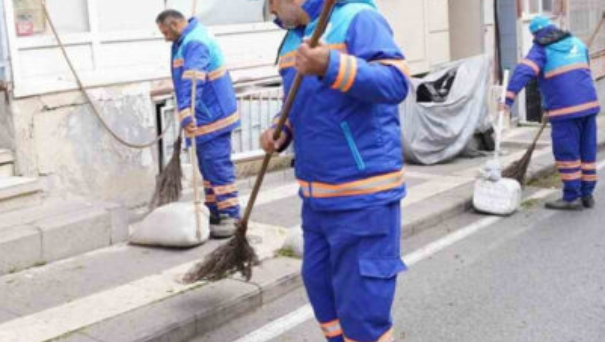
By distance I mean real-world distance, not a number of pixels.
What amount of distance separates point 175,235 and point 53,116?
5.46ft

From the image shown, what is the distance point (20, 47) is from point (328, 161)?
391cm

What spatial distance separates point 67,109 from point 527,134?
8481mm

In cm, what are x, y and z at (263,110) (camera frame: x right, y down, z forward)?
(-44, -68, 851)

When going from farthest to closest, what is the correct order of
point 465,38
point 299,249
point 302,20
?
1. point 465,38
2. point 299,249
3. point 302,20

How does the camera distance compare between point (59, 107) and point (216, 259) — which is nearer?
point (216, 259)

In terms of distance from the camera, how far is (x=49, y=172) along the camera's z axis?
6.26m

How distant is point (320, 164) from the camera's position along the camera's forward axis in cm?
324

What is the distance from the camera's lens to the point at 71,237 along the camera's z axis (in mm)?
5485

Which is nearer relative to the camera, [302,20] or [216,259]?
[302,20]

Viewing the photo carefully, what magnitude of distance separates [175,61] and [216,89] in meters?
0.39

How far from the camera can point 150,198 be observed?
23.9 feet

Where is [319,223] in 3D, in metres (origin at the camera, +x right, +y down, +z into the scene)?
(0.07, 0.23, 3.34)

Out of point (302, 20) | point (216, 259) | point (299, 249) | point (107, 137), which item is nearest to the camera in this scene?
point (302, 20)

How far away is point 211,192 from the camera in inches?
243

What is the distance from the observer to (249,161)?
27.8 feet

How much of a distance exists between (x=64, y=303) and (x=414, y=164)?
612cm

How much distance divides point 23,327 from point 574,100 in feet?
18.8

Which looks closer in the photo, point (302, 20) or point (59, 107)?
point (302, 20)

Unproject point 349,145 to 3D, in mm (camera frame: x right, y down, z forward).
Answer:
(191, -108, 3175)

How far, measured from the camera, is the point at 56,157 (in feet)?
20.7

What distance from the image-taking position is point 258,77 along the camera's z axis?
872 centimetres

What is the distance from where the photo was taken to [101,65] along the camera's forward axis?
6.82 meters
